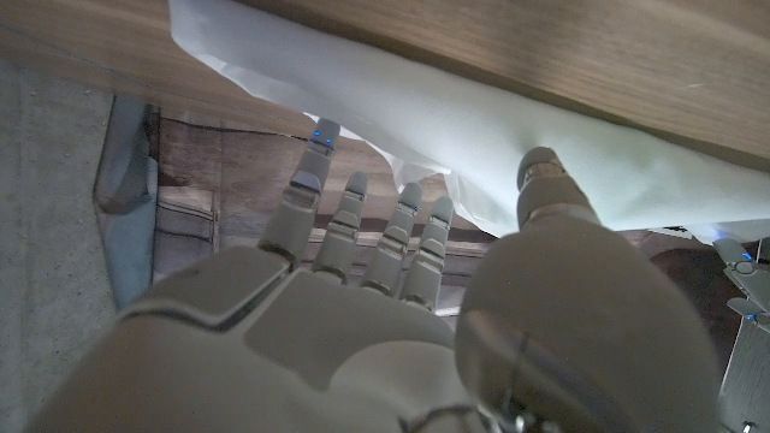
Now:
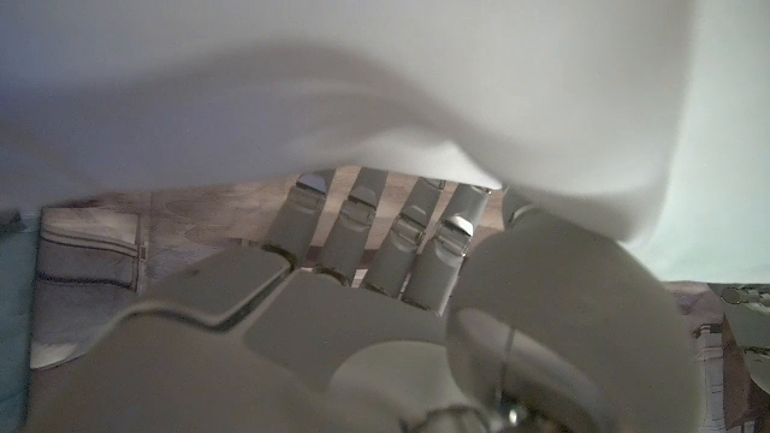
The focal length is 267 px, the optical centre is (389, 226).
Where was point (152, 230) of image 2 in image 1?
[222, 202]
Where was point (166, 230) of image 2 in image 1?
[232, 202]
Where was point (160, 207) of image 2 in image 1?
[228, 186]
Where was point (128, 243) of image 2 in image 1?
[206, 211]
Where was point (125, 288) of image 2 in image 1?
[205, 241]
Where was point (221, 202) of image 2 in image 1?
[269, 183]
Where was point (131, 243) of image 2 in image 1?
[208, 211]
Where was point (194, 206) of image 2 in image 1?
[251, 186]
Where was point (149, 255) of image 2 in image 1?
[221, 219]
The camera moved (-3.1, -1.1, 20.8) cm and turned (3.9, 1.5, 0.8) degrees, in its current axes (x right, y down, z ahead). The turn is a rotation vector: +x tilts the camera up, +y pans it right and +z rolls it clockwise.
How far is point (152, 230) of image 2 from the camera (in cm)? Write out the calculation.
In image 1: (222, 202)
Lens distortion: small
Without the rotation = (222, 202) rotated by (-3.9, -1.5, -0.8) degrees = (213, 222)
Parallax in x = 213 - 152 = 61 px
Pixels from centre = 213 - 389 = -176 px
Depth = (focal length · move right - pixels from centre · move ahead) / parallax = (267 · (-3.1) - (-176) · 20.8) / 61 = (-827.7 - (-3660.8)) / 61 = 2833.1 / 61 = 46.4 cm
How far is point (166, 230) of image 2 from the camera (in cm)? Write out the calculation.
In image 1: (232, 202)
Lens distortion: small
Without the rotation = (232, 202) rotated by (-3.9, -1.5, -0.8) degrees = (223, 222)
Parallax in x = 223 - 166 = 57 px
Pixels from centre = 223 - 389 = -166 px
Depth = (focal length · move right - pixels from centre · move ahead) / parallax = (267 · (-3.1) - (-166) · 20.8) / 57 = (-827.7 - (-3452.8)) / 57 = 2625.1 / 57 = 46.1 cm
